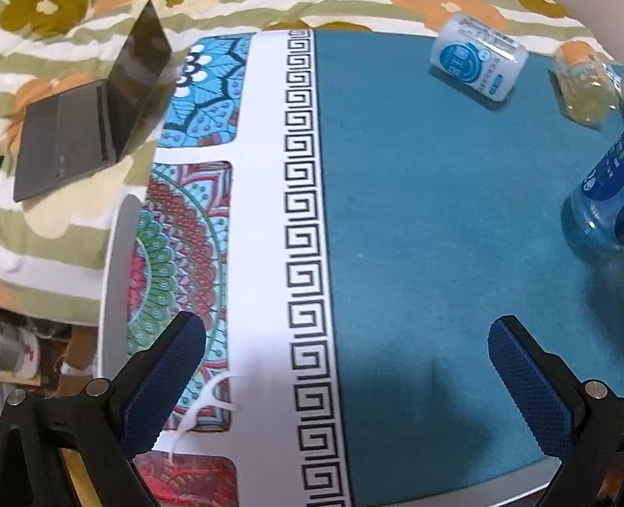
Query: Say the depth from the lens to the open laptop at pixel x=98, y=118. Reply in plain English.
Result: It's 508 millimetres away.
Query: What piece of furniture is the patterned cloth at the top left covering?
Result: bed
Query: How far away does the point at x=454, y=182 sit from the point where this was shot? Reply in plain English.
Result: The point at x=454, y=182 sits about 227 millimetres away.
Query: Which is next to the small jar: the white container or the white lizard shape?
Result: container
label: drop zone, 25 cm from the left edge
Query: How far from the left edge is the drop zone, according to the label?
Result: 25 cm
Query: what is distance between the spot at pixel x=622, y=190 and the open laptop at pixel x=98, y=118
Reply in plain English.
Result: My estimate is 733 millimetres.
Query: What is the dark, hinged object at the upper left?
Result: an open laptop
